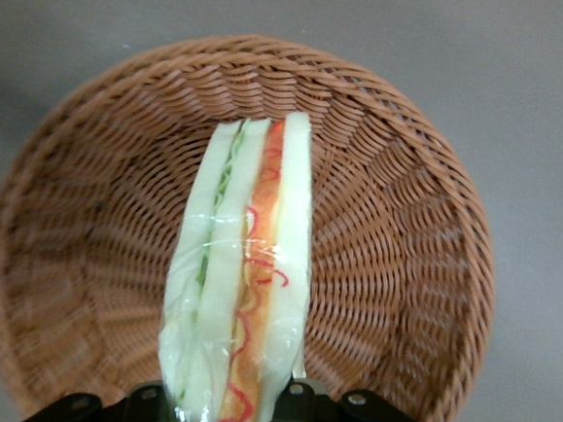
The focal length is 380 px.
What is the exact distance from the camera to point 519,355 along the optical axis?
285mm

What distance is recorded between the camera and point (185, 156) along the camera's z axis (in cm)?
24.7

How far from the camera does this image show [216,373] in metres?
0.123

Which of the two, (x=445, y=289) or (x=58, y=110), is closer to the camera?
(x=58, y=110)

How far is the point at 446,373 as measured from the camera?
0.228 meters

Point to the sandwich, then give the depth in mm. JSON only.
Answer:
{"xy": [240, 292], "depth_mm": 136}

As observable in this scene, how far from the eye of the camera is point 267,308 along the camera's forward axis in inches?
5.25

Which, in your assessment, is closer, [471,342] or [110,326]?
[471,342]

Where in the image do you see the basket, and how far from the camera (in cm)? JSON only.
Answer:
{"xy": [393, 223], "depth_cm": 25.1}

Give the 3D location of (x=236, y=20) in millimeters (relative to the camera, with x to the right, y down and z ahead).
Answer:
(-30, -128, 257)

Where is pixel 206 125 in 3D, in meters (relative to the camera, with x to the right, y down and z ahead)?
(-0.048, -0.054, 0.243)

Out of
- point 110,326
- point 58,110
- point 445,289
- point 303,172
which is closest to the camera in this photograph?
point 303,172

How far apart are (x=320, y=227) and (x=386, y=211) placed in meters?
0.045

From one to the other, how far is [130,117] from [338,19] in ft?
0.499

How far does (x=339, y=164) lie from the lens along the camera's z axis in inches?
9.79

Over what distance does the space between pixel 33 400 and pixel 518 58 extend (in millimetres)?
382

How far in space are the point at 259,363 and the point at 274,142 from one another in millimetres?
94

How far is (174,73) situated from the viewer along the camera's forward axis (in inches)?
8.35

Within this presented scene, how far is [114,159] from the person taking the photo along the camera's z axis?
23.6cm
